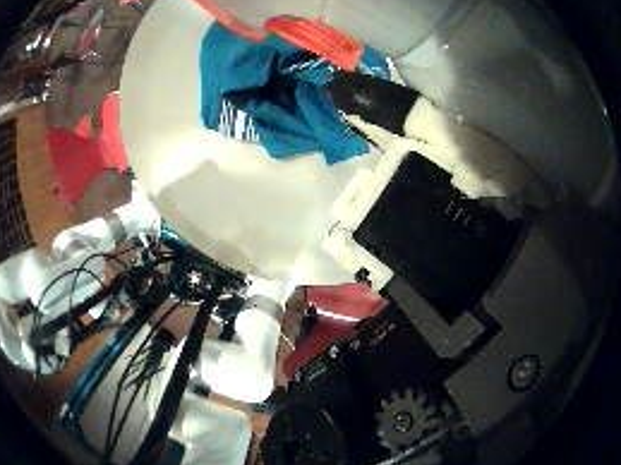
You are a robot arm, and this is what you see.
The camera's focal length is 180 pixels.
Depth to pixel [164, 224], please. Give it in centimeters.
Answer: 46.8 cm
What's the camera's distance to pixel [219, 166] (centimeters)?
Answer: 32.2 cm
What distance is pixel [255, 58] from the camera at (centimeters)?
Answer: 15.0 cm
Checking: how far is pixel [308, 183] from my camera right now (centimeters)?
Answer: 32.7 cm
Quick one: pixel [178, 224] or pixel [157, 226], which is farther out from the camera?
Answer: Pixel [157, 226]
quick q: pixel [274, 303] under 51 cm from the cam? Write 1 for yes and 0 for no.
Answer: 1
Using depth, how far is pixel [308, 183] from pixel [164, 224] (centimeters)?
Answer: 48.8 cm
